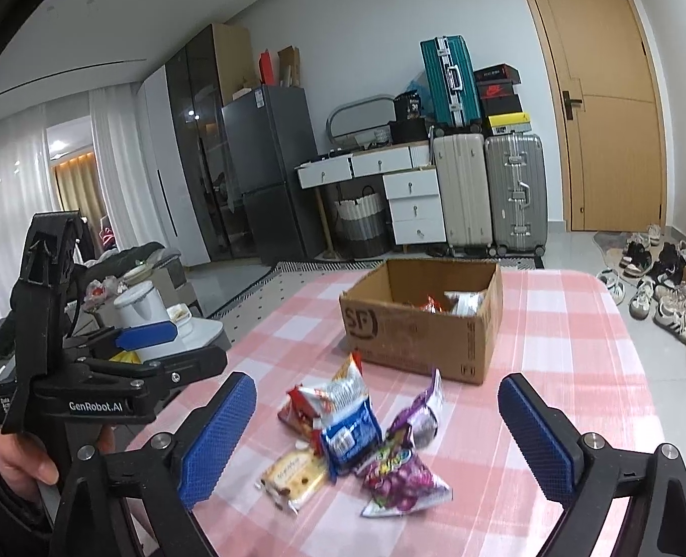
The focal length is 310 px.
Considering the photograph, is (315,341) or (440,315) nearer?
(440,315)

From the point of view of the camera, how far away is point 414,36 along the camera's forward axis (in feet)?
6.459

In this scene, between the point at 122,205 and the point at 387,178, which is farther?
the point at 122,205

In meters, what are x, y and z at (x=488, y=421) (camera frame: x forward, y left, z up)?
(0.321, -0.176, -0.177)

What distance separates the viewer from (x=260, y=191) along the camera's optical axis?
2.716 metres

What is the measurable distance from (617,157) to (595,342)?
2.587 m

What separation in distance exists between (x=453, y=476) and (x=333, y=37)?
3180 millimetres

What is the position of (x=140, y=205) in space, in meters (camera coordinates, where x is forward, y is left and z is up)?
(3.347, 2.689, 0.977)

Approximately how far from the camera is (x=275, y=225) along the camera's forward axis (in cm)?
281.1

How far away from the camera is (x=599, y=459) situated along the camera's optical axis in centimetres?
4.6

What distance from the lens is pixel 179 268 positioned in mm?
2111

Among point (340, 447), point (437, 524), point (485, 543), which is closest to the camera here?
point (485, 543)

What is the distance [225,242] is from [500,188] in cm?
286.2

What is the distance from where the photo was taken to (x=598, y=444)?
5.2 cm

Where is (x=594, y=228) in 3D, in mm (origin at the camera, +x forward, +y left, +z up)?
(2015, -2179, 477)

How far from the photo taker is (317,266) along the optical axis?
2633mm

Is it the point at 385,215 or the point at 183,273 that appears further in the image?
the point at 385,215

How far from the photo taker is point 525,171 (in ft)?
5.712

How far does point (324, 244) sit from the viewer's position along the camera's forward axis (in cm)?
290.6

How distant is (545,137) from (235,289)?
116.76 inches

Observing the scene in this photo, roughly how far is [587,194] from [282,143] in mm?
2657

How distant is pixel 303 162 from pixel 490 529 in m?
2.808

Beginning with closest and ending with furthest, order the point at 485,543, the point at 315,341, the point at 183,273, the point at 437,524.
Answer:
1. the point at 485,543
2. the point at 437,524
3. the point at 315,341
4. the point at 183,273
